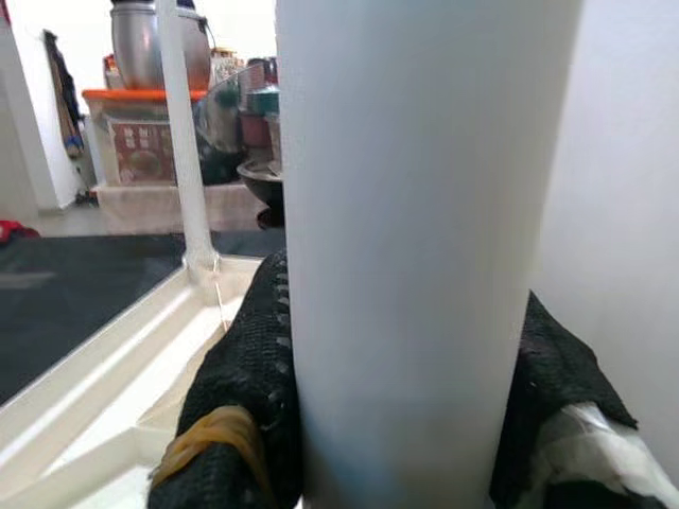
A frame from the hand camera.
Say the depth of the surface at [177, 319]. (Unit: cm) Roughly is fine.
I'd say 42 cm.
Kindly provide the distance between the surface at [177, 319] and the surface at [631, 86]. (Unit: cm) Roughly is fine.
About 50 cm apart.
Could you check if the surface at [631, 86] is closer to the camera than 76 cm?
yes
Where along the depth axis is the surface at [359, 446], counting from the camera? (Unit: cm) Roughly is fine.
Its depth is about 6 cm.
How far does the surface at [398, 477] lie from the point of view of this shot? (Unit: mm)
It's about 58 mm away.
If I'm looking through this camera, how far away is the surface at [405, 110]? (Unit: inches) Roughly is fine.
It's about 2 in away.
